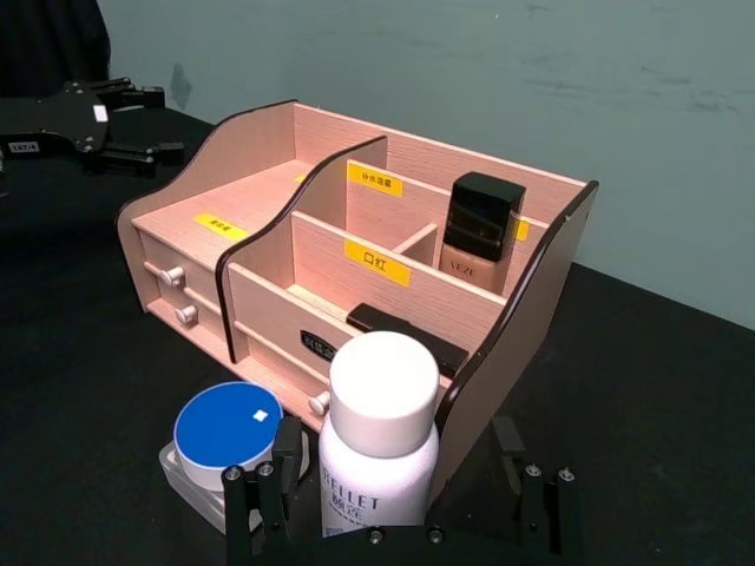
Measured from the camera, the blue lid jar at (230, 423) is 235 mm away.
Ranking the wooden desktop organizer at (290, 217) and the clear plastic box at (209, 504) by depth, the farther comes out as the wooden desktop organizer.
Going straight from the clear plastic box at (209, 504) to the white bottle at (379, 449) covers 125 mm.
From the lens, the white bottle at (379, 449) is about 150 mm away.
